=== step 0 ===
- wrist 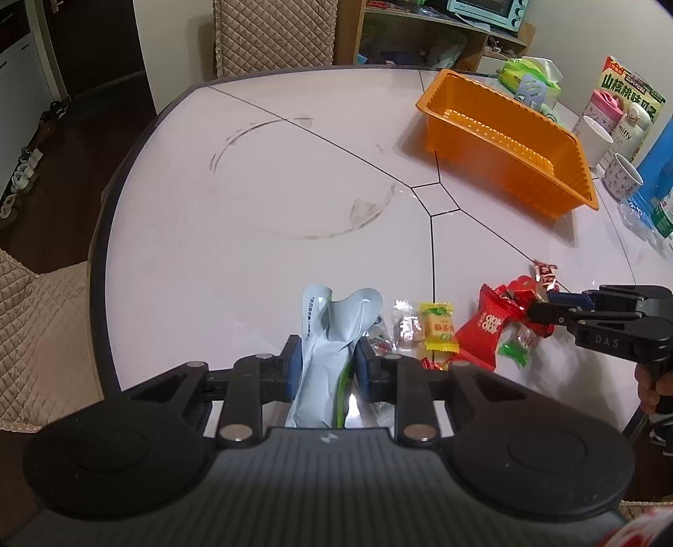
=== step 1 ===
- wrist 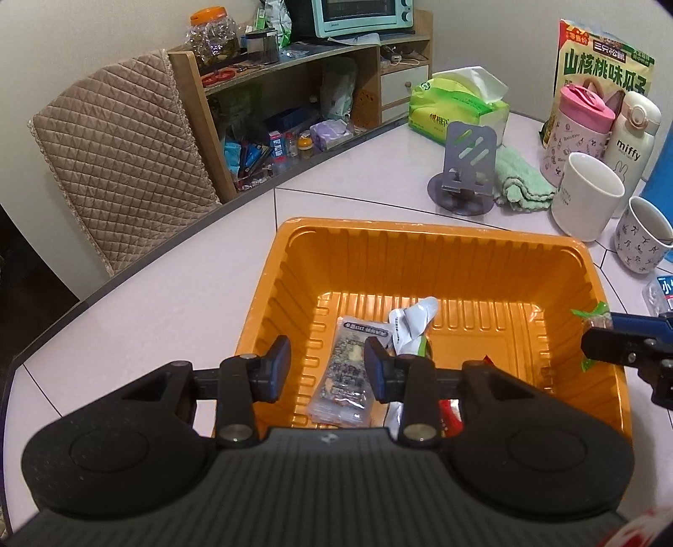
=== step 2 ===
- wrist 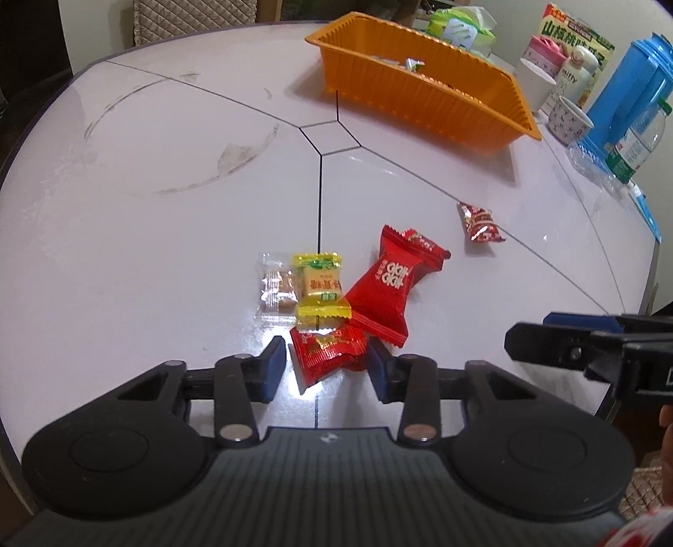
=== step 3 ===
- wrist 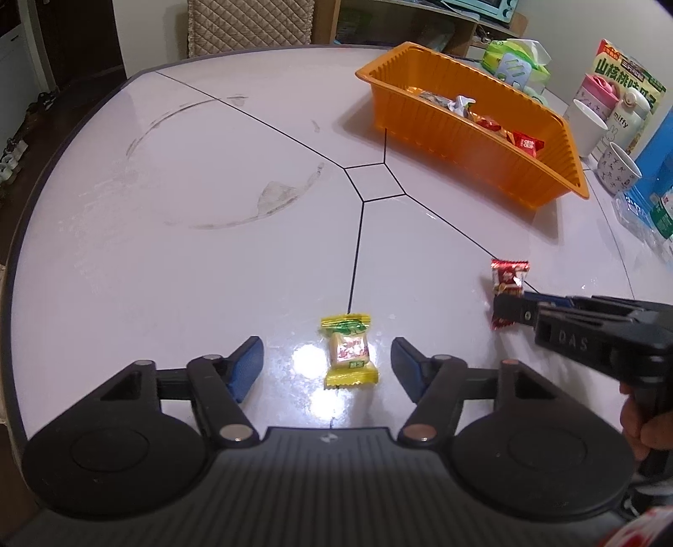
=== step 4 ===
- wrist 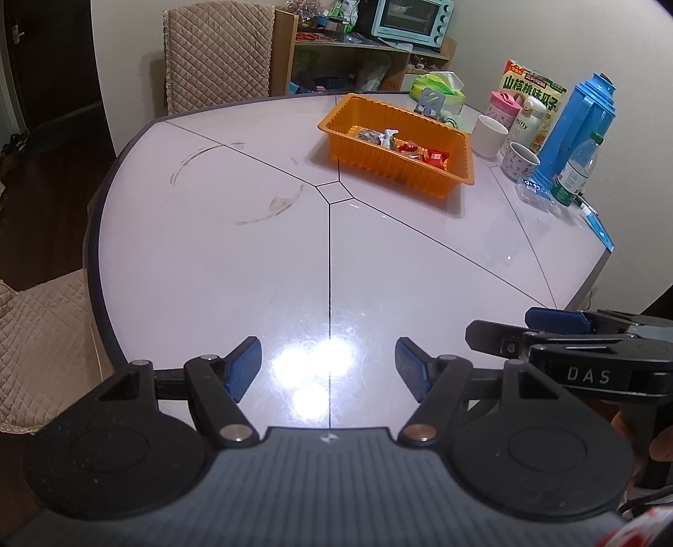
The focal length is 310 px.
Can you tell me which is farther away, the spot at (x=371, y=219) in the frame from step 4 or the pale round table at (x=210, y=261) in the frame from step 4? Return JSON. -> {"answer": "spot at (x=371, y=219) in the frame from step 4"}
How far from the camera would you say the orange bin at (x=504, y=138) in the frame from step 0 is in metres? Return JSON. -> {"answer_m": 0.455}
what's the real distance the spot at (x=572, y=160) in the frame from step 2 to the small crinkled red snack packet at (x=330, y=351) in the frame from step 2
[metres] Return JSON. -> {"answer_m": 0.538}
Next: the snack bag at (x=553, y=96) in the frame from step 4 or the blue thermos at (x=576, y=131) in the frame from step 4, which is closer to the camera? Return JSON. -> {"answer": "blue thermos"}
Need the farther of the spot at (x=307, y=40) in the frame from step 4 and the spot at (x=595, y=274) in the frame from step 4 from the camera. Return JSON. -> {"answer": "spot at (x=307, y=40) in the frame from step 4"}
